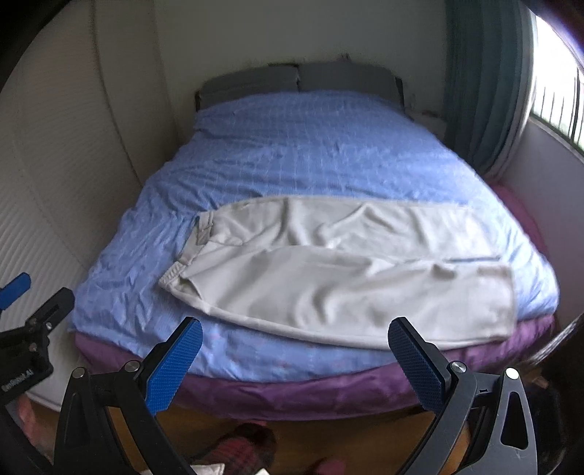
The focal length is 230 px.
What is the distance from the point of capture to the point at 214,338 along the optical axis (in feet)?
1.417

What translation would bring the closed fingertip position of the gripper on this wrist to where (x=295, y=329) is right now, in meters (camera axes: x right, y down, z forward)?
(0.001, 0.114, 0.293)

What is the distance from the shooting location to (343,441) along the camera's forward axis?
0.621 meters

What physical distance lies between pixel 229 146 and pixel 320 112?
0.678 m

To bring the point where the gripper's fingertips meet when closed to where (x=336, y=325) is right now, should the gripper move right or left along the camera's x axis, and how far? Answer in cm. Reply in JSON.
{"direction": "right", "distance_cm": 8.2}

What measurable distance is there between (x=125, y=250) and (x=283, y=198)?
0.573 metres

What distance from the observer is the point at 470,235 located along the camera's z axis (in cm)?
53.5

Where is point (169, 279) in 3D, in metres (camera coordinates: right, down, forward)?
(-0.304, 0.069, 0.491)

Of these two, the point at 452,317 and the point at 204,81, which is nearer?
the point at 452,317

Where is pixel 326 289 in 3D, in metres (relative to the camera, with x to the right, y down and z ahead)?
(0.066, 0.079, 0.466)

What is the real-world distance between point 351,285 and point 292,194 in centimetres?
36.1

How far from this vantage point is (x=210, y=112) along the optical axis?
139.5 centimetres

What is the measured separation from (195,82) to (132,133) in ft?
2.752

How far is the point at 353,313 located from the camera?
0.435 meters

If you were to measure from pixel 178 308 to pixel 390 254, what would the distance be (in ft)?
1.729

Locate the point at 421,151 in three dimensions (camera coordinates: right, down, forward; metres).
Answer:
(0.622, -0.492, 0.910)

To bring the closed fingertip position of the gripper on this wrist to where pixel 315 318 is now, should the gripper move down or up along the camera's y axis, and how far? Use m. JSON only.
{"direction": "down", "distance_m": 0.095}

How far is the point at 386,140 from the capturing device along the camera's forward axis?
98.4cm

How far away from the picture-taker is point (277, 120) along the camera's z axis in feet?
4.069

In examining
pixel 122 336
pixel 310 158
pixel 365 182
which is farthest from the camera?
pixel 310 158

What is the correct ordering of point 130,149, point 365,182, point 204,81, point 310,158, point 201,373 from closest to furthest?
point 201,373, point 365,182, point 310,158, point 130,149, point 204,81

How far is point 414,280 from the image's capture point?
46.1 centimetres

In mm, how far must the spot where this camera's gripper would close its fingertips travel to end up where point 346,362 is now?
316

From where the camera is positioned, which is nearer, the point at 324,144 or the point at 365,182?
the point at 365,182

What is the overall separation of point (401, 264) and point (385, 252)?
0.053 meters

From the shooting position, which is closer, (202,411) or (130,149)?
(202,411)

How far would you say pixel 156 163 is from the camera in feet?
5.700
